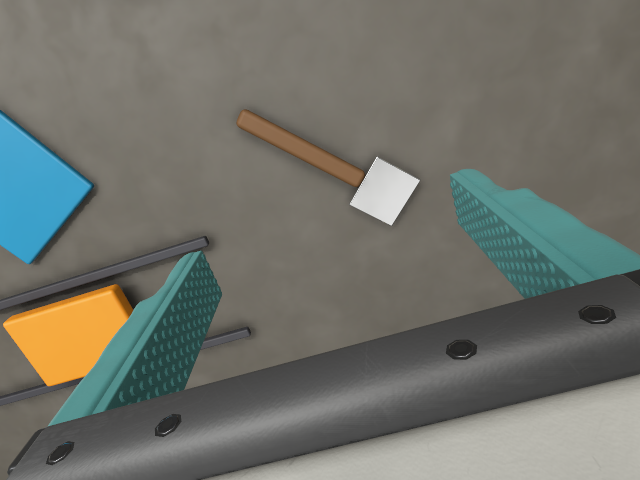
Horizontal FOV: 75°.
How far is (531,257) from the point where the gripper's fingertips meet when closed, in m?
0.091

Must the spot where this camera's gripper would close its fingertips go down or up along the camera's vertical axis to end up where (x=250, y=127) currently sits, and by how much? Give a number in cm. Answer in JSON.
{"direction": "up", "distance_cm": 10.1}

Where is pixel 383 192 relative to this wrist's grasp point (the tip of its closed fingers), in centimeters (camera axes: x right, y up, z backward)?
(5.8, 4.5, -22.5)

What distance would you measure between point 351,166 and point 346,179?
0.043ft

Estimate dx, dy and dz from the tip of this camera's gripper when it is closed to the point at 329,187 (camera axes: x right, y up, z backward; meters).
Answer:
(0.005, 0.051, -0.231)

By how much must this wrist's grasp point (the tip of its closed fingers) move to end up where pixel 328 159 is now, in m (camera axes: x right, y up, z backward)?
(0.004, 0.074, -0.208)

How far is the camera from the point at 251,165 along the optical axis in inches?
16.03

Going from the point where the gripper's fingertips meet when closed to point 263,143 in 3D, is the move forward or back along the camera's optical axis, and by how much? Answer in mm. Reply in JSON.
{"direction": "forward", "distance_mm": 213}

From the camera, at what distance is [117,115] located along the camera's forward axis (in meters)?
0.388

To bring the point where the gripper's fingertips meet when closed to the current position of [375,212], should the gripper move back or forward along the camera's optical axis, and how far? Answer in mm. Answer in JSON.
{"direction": "forward", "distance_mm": 233}

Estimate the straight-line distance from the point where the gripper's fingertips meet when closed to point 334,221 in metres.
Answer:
0.246

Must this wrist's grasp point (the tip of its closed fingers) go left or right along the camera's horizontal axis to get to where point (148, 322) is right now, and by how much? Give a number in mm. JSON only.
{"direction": "left", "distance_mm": 60}

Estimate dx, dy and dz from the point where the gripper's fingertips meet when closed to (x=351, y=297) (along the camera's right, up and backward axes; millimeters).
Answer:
(31, -65, -280)

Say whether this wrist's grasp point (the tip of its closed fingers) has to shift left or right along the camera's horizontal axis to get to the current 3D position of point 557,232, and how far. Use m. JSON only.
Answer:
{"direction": "right", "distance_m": 0.057}

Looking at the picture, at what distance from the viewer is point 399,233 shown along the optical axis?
0.436 metres

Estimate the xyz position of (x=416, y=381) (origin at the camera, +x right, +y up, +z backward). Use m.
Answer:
(0.014, -0.021, -0.063)

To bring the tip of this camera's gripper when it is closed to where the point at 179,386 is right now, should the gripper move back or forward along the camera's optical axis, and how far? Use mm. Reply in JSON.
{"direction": "back", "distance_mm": 49}

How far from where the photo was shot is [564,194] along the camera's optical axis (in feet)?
1.382

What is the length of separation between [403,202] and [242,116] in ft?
0.567
